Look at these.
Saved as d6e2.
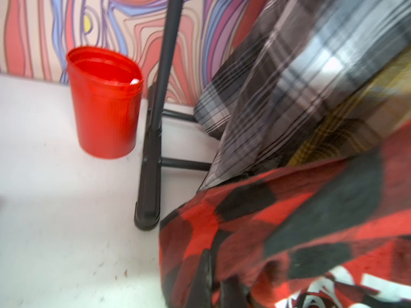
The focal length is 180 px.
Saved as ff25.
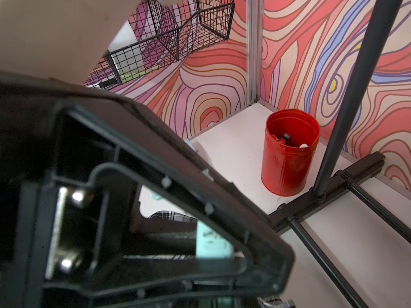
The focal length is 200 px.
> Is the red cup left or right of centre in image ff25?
right
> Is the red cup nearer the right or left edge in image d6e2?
left
